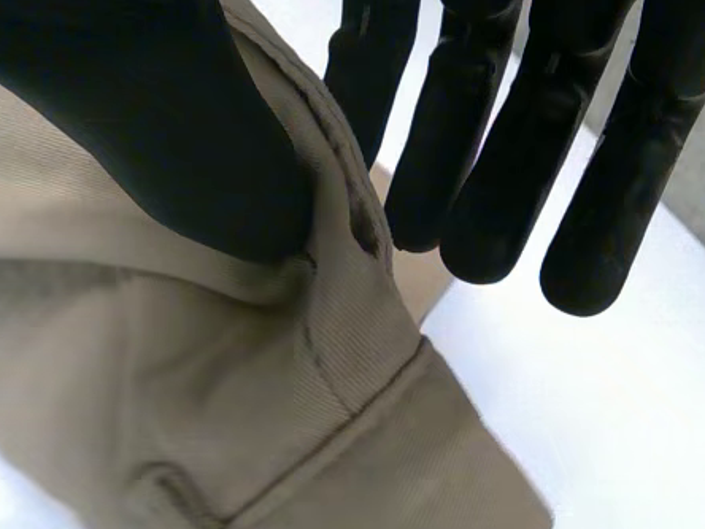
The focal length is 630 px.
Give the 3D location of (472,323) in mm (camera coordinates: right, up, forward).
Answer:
(71, -35, 365)

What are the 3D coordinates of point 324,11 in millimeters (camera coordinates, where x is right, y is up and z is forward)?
(-24, 226, 576)

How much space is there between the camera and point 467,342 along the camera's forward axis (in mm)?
351

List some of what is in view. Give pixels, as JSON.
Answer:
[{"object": "shorts", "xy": [285, 444]}]

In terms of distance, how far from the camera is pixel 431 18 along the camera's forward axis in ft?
2.114

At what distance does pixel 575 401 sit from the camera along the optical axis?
1.156 feet

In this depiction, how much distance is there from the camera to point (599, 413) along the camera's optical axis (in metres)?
0.354

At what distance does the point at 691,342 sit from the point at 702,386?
46 millimetres

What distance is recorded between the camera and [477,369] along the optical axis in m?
0.338

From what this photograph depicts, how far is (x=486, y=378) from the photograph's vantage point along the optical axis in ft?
1.100

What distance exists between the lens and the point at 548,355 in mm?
369

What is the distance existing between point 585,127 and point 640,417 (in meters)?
0.361

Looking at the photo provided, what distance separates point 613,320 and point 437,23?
0.371 meters

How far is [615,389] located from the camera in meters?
0.376
